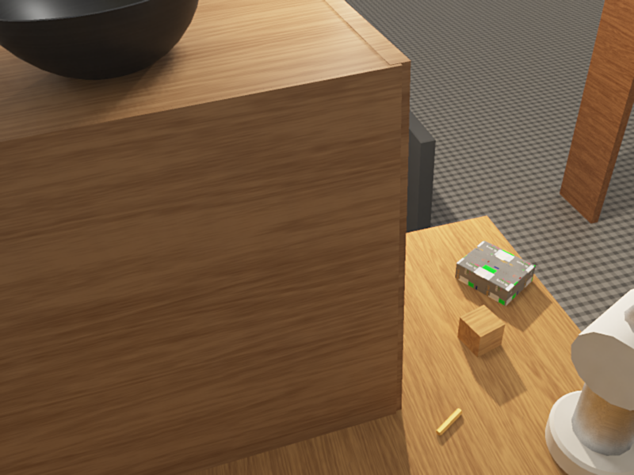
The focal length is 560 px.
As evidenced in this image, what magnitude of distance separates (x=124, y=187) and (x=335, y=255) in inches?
7.68

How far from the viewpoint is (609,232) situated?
2.19m

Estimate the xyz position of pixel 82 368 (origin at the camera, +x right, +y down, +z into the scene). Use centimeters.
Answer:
(-21.6, 12.1, 51.4)

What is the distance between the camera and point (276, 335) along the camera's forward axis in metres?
0.56

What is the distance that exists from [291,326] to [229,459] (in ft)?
0.73

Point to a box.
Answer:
(494, 272)

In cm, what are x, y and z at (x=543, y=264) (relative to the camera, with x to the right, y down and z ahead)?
(84.1, 10.2, 207.8)

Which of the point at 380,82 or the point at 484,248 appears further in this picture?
the point at 484,248

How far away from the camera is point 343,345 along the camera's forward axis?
1.950 feet

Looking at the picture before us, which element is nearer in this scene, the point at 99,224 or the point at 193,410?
the point at 99,224

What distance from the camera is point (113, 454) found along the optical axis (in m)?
0.60

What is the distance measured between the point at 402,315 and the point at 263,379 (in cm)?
16.3

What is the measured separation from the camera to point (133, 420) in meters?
0.58

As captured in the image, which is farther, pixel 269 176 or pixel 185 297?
pixel 185 297

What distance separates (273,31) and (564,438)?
52.9 cm

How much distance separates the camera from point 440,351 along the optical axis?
772 mm

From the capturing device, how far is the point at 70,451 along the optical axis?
58.0cm

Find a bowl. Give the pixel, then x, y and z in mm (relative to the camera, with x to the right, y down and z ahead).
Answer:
(93, 34), at (-151, -137, 377)

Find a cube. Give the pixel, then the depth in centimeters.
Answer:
[480,330], 74.0 centimeters

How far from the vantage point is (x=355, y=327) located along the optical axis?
0.58 m
